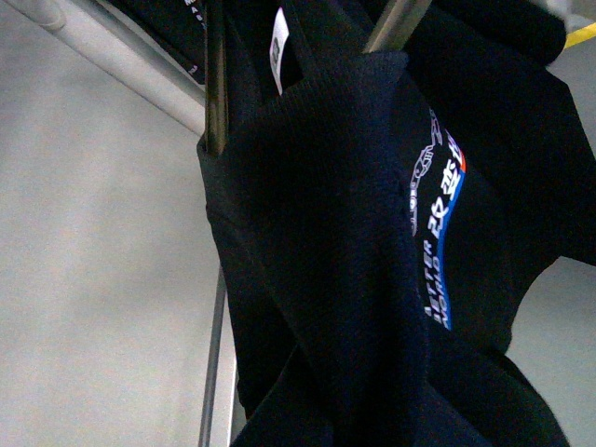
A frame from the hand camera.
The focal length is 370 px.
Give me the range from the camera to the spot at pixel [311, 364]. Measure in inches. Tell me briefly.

It's about 2.6 inches away.

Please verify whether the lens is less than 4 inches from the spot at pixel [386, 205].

Yep.

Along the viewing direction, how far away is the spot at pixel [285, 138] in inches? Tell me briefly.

The camera is 2.7 inches from the spot at pixel [285, 138].

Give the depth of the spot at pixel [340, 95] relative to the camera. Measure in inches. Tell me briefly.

2.5 inches from the camera.

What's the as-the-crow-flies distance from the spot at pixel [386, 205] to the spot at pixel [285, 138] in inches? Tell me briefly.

Looks like 0.9 inches.

